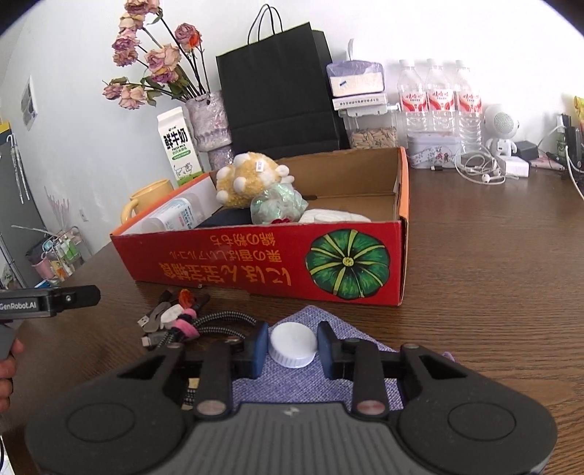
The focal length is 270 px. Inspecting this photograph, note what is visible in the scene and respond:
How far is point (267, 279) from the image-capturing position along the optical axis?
0.220m

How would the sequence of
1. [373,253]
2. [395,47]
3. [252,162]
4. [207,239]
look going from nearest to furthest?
[373,253], [207,239], [252,162], [395,47]

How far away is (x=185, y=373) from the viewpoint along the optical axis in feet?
0.274

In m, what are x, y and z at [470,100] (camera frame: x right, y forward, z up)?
(0.365, 0.391, 0.335)

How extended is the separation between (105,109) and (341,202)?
1106 mm

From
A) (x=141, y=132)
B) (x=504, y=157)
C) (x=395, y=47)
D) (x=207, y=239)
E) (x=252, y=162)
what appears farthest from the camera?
(x=141, y=132)

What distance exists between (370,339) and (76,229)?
6.446ft

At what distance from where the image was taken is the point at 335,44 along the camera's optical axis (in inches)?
18.27

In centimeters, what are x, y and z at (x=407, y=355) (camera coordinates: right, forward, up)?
(3.8, 8.0, -3.0)

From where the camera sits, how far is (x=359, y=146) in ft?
1.619

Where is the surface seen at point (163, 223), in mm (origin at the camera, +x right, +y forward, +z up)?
(-161, 309, 51)

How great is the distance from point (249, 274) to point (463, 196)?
31.1 cm

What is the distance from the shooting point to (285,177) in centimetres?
31.6

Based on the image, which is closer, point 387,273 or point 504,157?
point 387,273

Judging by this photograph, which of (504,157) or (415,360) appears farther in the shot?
(504,157)

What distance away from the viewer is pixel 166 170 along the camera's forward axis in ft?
2.840

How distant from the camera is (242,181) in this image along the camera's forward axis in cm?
29.6

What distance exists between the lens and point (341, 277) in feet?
0.628

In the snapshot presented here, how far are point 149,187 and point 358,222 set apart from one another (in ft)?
1.742

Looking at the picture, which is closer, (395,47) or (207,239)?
(207,239)

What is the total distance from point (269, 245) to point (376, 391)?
14.6cm

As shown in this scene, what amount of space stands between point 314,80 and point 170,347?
1.753ft

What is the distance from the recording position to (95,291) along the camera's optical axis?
19.7 cm
